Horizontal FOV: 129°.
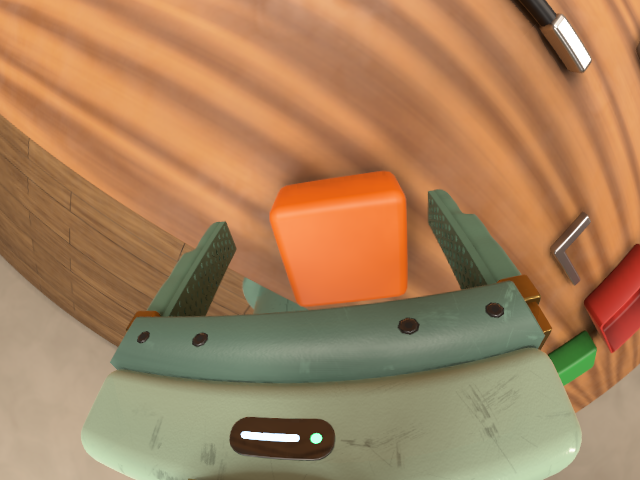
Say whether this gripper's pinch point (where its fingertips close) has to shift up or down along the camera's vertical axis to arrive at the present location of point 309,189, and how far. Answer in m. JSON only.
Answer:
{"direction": "up", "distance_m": 0.025}

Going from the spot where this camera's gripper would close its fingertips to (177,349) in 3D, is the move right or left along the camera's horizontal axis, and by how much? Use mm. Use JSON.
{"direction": "left", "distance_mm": 39}

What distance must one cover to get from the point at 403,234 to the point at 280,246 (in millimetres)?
82

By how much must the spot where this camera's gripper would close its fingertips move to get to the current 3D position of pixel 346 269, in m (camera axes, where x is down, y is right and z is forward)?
(0.031, 0.015, 0.045)

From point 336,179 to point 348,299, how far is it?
90 mm

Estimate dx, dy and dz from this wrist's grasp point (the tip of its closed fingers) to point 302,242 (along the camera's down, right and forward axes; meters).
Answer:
(0.012, -0.015, 0.034)

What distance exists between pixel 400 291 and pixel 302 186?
0.11 meters

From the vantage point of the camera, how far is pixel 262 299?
0.90 meters

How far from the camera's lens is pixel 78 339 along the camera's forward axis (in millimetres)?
1672

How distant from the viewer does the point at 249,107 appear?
18.5 centimetres

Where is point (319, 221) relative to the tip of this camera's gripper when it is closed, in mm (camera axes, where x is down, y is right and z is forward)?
(-1, -3, 25)

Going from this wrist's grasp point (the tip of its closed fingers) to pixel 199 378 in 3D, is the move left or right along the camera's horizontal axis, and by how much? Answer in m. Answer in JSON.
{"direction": "left", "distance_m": 0.031}

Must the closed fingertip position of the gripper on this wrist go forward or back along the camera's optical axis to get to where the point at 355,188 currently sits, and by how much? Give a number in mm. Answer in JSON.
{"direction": "forward", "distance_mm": 29}

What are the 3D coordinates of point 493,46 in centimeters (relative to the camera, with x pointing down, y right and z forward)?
(-14.1, 12.7, 14.6)

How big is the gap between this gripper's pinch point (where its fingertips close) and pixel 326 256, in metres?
0.04

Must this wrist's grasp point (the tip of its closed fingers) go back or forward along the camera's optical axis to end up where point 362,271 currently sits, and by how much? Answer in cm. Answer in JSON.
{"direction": "forward", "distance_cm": 4.5}

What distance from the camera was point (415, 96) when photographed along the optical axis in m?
0.17

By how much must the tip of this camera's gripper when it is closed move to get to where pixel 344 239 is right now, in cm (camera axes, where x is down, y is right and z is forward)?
(1.0, 1.3, 3.1)

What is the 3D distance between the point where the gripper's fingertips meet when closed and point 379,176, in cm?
6.5

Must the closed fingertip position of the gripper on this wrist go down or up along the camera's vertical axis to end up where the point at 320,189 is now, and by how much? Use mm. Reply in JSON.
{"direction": "up", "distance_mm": 24}
